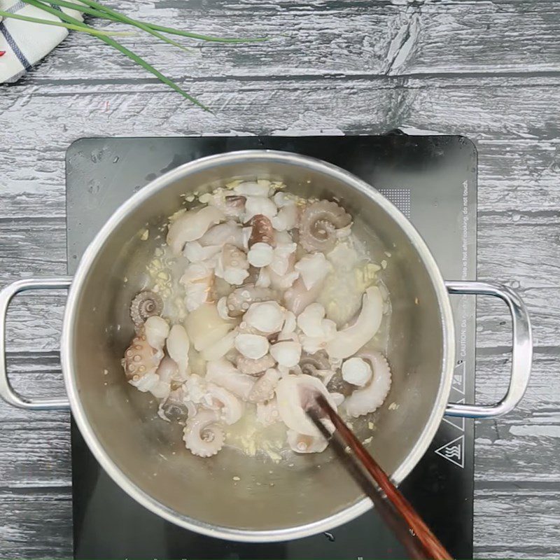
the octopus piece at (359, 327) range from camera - 661 mm
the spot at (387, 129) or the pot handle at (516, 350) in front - the pot handle at (516, 350)
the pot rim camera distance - 578 mm
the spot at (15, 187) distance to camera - 700 mm
